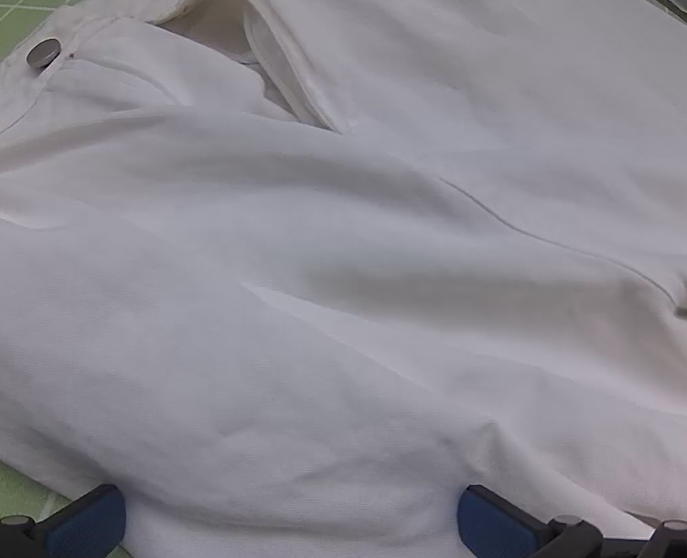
The camera sees the metal button at (42, 53) at a depth of 18.5 centimetres.
The straight-line distance between point (381, 99) and the metal button at (42, 53) is 15.2 centimetres.
Seen from the camera, point (561, 338) lies at a depth of 15.7 centimetres.
